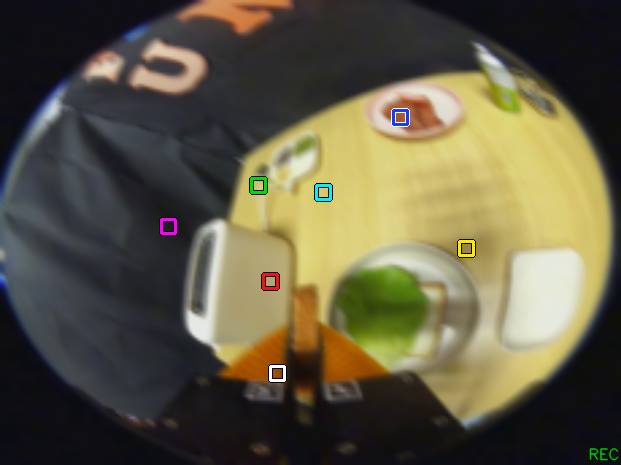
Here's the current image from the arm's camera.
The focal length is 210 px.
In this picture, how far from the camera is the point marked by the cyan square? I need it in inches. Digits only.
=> 16.4
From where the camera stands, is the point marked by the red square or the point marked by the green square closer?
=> point marked by the red square
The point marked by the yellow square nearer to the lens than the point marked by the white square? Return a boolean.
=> false
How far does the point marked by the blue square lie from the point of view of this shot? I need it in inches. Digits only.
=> 12.3
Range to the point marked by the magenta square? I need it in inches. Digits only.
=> 31.7
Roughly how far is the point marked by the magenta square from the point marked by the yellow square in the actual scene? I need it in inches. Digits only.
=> 40.3
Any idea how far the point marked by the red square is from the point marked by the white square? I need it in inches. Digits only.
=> 10.4
